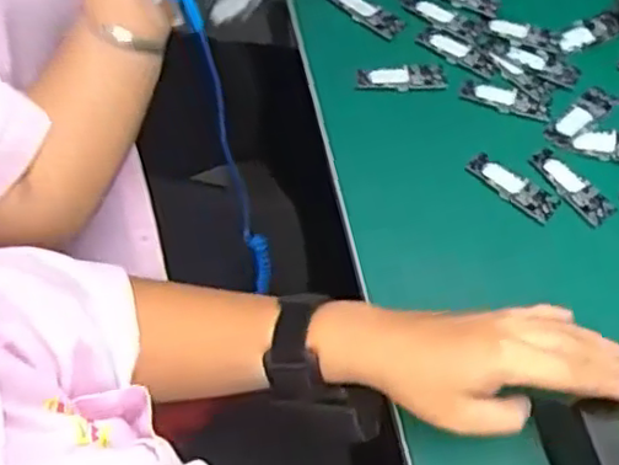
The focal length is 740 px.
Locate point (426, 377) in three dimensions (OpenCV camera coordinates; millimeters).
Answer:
(63, 78, 392)

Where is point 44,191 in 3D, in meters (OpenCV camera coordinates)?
(-0.172, -0.027, 0.497)

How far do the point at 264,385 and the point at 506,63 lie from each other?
0.347 metres

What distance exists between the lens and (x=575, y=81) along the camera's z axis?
603 mm

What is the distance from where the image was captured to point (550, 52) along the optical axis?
24.47 inches

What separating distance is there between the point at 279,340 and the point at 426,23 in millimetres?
348

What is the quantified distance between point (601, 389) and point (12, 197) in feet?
1.212

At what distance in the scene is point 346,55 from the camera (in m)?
0.610

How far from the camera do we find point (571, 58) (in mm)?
616

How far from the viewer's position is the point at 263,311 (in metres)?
0.437

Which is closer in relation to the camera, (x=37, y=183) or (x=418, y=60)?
(x=37, y=183)

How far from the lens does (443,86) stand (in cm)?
60.6

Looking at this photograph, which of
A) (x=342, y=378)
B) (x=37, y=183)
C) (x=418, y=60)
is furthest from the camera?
(x=418, y=60)

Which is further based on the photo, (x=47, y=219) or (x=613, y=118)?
(x=613, y=118)

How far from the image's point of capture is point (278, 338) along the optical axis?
0.426 m

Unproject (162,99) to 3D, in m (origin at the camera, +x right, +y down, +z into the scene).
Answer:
(-0.125, -0.114, 0.646)

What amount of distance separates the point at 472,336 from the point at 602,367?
0.073 m

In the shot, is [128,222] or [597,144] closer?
[597,144]

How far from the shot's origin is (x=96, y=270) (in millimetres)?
451

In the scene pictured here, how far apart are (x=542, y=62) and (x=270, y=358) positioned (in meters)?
0.363

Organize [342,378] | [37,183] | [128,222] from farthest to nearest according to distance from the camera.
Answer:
[128,222], [37,183], [342,378]

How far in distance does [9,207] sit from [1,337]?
0.619ft

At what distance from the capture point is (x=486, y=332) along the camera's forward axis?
1.275 ft
